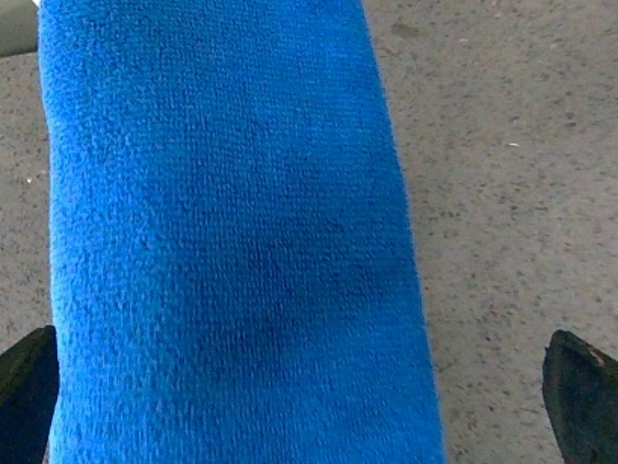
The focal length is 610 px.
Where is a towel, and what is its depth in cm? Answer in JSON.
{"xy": [228, 263], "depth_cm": 16.2}
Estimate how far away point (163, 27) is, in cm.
18.0
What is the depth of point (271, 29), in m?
0.192
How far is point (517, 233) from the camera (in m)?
0.291
